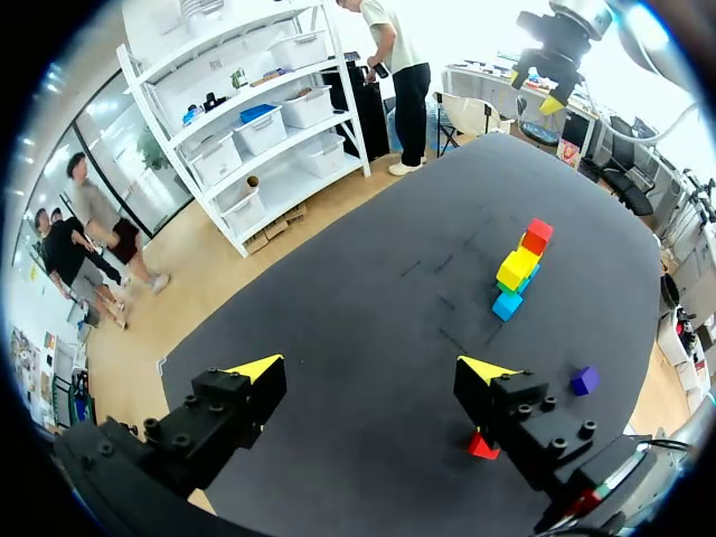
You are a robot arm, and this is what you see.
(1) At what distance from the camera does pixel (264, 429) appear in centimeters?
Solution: By my estimate, pixel (264, 429) is 25.7 cm from the camera.
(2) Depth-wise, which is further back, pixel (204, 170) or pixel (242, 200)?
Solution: Comparing pixel (204, 170) with pixel (242, 200), the object at greater depth is pixel (242, 200).
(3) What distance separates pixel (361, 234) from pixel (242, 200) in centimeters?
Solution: The segment joining pixel (361, 234) and pixel (242, 200) has a length of 116.5 cm.
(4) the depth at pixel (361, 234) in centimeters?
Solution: The camera's distance to pixel (361, 234) comes out to 42.5 cm.
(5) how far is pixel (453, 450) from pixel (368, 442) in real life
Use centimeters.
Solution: Measured in 3D, the distance from pixel (368, 442) to pixel (453, 450) is 10.7 cm.
